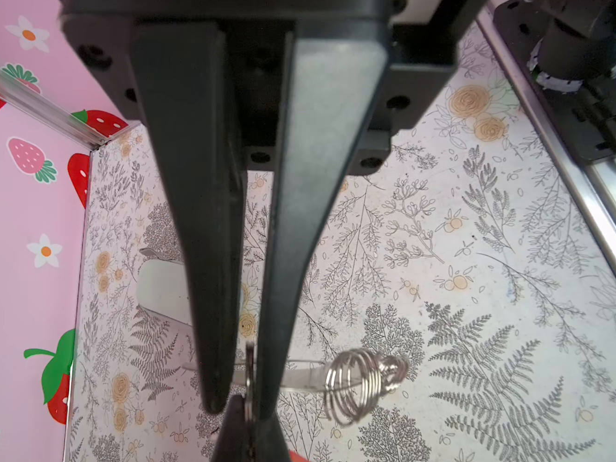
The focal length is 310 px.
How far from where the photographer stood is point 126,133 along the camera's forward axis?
605 mm

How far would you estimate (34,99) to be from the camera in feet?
1.764

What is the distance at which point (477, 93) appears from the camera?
395mm

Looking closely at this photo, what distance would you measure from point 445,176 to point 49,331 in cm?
66.1

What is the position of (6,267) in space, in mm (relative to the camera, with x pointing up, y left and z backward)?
(-58, 511, -445)

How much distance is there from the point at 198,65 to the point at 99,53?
0.097ft

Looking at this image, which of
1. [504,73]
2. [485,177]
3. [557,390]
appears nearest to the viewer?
[557,390]

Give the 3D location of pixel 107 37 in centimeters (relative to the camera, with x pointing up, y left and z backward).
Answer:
(4.1, 4.5, -6.3)

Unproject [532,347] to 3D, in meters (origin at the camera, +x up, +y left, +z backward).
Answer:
(-0.096, -0.193, -0.317)

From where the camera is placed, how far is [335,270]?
15.27 inches

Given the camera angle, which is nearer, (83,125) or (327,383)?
(327,383)

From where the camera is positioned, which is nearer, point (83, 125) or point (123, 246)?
point (123, 246)

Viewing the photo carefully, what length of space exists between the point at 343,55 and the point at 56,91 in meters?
0.742

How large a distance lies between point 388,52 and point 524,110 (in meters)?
0.382

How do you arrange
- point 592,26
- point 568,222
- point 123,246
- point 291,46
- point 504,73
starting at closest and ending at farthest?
point 291,46, point 592,26, point 568,222, point 504,73, point 123,246

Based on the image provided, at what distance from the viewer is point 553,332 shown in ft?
1.036

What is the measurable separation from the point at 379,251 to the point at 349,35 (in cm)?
32.8

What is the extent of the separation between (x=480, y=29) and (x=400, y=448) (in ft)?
1.452

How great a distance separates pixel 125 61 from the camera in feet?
0.230

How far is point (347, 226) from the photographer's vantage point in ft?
1.308

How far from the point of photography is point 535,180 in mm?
353

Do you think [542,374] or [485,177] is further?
[485,177]

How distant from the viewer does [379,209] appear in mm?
392
